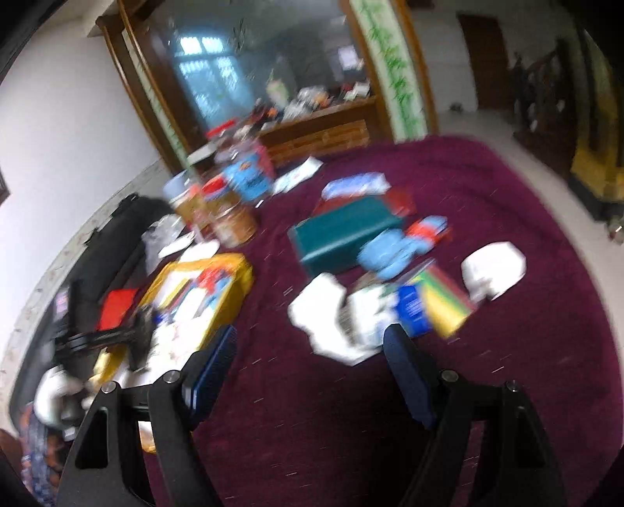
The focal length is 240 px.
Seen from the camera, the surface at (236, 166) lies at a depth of 52.4 centimeters.
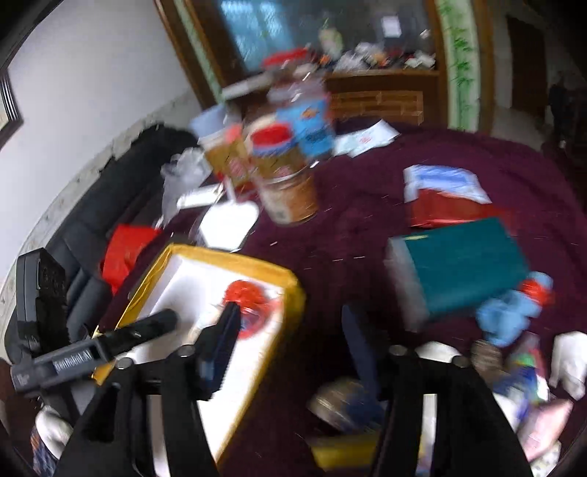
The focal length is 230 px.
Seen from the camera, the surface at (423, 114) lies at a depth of 80.1 centimeters.
